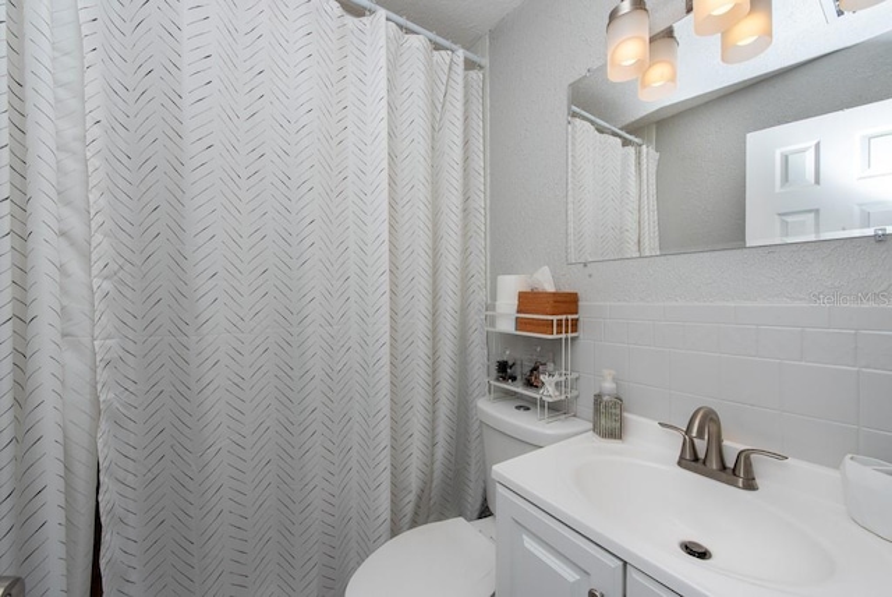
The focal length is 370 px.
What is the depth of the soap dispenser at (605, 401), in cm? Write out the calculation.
Endpoints: (608, 369), (607, 439)
Real size ~ 18.7 cm
Size in pixels = sqrt((608 - 607)**2 + (439 - 369)**2) = 70 px
Depth = focal length * real size / size in pixels = 370 * 18.7 / 70 = 98.8 cm
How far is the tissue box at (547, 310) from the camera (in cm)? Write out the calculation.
Endpoints: (516, 312), (578, 312)
Real size ~ 19.0 cm
Size in pixels = 578 - 516 = 62 px
Depth = focal length * real size / size in pixels = 370 * 19.0 / 62 = 113.4 cm
